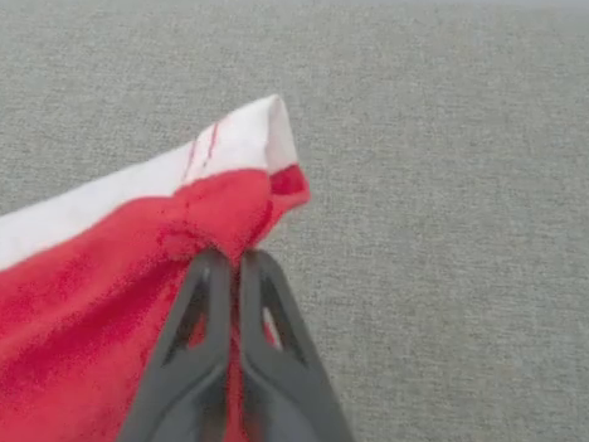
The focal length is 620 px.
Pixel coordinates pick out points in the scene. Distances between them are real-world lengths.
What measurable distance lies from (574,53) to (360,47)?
0.114m

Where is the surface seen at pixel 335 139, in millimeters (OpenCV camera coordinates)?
(19, -38, 287)

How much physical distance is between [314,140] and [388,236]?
59 millimetres

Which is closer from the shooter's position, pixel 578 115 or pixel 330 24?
pixel 578 115

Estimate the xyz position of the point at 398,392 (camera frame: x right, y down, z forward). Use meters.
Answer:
(0.035, 0.058, 0.219)

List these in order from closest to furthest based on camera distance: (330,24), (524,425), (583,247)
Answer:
1. (524,425)
2. (583,247)
3. (330,24)

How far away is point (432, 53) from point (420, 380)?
18.5 centimetres

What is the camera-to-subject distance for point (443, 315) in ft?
0.775

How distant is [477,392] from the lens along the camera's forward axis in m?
0.221

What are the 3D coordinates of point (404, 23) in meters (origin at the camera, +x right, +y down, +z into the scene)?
(0.063, -0.113, 0.356)

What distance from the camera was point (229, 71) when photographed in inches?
12.44

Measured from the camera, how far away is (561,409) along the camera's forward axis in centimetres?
22.0

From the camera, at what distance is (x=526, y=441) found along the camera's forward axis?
8.38 inches

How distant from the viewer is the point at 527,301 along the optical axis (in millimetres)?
242

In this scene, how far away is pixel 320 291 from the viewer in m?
0.238

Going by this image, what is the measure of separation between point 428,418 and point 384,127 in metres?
0.134

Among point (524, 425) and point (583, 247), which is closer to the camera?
point (524, 425)

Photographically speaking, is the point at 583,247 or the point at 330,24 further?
the point at 330,24

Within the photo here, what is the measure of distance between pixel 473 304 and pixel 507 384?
0.031 meters

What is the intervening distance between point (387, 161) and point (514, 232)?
6.0 cm

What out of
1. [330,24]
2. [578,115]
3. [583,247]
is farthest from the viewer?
[330,24]

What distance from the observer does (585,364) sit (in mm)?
229

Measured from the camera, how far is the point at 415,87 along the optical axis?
0.314m
